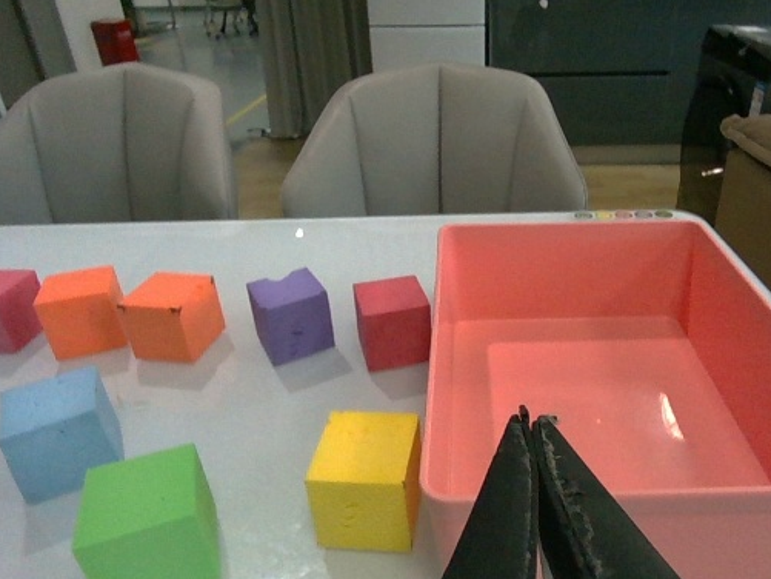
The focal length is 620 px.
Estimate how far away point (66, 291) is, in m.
0.557
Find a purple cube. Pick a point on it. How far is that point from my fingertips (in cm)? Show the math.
Where the fingertips would meet: at (504, 428), depth ≈ 10.0 cm
Purple cube: at (293, 317), depth ≈ 54.2 cm
Forward = object depth − fingertip depth = 54.2 − 10.0 = 44.2 cm
Right of the fingertips ≈ -15.2 cm
Down from the fingertips ≈ 0.2 cm
Total distance = √(forward² + right² + down²) = √(44.2² + (-15.2)² + 0.2²) = 46.7 cm
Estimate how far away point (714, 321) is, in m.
0.521
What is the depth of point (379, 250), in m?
0.764
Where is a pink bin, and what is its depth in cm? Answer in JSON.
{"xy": [704, 407], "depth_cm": 49.5}
